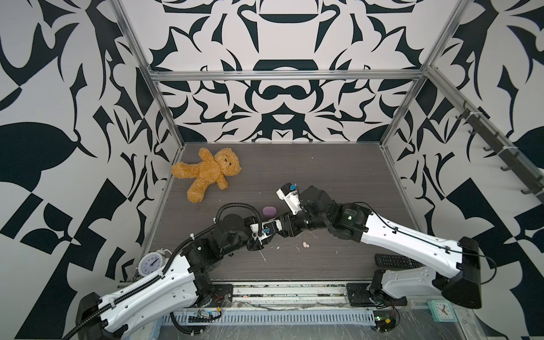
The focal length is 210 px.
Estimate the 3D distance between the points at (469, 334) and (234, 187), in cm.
100.4
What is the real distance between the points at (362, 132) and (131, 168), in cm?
115.7
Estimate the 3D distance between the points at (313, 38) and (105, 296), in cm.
101.4
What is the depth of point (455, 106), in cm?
77.2
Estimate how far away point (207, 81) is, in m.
0.991
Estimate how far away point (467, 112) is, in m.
0.708
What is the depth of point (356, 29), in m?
0.829
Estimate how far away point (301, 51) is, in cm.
89.7
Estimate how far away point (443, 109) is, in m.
0.860
